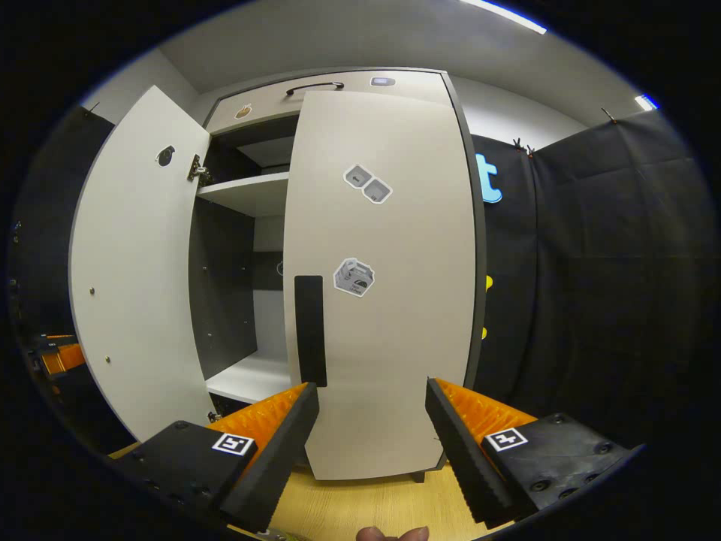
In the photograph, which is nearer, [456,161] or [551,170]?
[456,161]

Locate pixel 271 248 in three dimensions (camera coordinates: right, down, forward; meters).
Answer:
(-0.252, -0.072, 0.649)

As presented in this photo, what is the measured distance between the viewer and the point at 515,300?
3.023 feet

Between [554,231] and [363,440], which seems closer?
[363,440]

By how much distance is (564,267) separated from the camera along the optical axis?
764 mm

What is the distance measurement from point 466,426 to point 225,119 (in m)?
0.616

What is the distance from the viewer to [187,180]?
1.097ft

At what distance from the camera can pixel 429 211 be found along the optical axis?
29.8cm

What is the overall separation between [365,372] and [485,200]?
96.6 cm

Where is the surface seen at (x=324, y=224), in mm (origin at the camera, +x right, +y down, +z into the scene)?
(-45, -65, 293)

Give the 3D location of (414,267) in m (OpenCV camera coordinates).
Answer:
(0.067, -0.004, 0.297)

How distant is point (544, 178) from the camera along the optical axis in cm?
87.5

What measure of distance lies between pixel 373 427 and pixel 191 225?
0.513 m

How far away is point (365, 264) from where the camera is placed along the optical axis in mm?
294

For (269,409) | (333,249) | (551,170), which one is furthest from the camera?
(551,170)

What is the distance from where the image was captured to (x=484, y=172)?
92.2 cm

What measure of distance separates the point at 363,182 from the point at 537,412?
50.03 inches

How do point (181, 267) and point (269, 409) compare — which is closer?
point (269, 409)

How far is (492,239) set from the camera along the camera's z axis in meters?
0.926

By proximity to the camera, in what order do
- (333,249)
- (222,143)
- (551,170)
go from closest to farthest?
(333,249)
(222,143)
(551,170)

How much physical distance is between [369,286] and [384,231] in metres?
0.080

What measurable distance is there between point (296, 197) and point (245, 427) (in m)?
0.286

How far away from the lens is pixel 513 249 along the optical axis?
0.928 m
